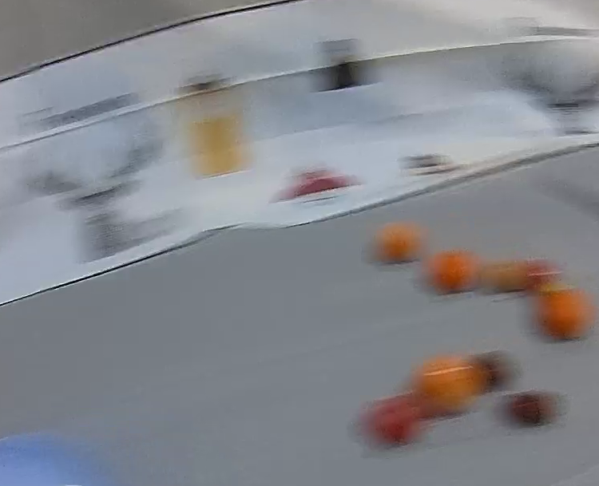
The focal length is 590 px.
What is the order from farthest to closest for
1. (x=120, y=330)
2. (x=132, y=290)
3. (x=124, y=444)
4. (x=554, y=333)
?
(x=132, y=290) > (x=120, y=330) > (x=554, y=333) > (x=124, y=444)

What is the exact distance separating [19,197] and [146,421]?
0.39m

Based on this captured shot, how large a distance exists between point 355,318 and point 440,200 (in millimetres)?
216

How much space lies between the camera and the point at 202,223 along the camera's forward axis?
2.164 ft

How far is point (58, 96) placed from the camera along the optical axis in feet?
2.23

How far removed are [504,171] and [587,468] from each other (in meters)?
0.42

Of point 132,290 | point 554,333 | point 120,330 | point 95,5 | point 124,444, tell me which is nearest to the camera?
point 124,444

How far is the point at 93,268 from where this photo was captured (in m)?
0.63

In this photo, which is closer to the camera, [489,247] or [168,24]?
[489,247]

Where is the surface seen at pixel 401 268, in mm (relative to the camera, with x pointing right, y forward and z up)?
(92, 538, -22)

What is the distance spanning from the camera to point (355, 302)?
1.658ft

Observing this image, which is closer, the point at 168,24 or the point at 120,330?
the point at 120,330

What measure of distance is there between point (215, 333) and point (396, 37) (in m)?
0.42

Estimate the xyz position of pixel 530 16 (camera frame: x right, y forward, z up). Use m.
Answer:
(0.292, 0.694, 0.303)

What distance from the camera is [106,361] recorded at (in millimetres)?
482

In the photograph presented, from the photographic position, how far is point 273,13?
2.219 feet

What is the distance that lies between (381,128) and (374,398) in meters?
0.41

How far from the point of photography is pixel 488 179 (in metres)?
0.66

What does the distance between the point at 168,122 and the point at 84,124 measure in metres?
0.10

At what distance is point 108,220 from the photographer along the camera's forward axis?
2.230 ft

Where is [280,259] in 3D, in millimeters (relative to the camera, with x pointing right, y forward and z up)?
(-18, 579, -16)

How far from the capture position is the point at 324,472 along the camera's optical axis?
35.1 centimetres

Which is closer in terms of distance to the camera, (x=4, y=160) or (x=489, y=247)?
(x=489, y=247)
